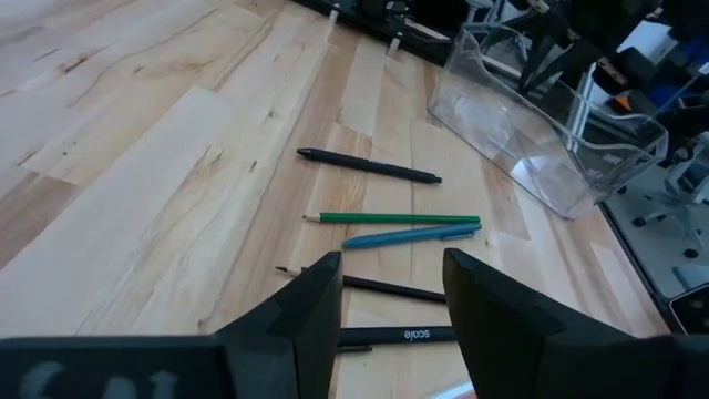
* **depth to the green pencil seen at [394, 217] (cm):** 30.0
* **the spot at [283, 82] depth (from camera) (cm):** 39.1
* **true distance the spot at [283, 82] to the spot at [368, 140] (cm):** 11.5
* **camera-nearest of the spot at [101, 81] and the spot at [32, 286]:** spot at [32, 286]
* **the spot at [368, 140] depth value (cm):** 37.7
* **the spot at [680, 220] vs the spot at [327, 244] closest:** spot at [327, 244]
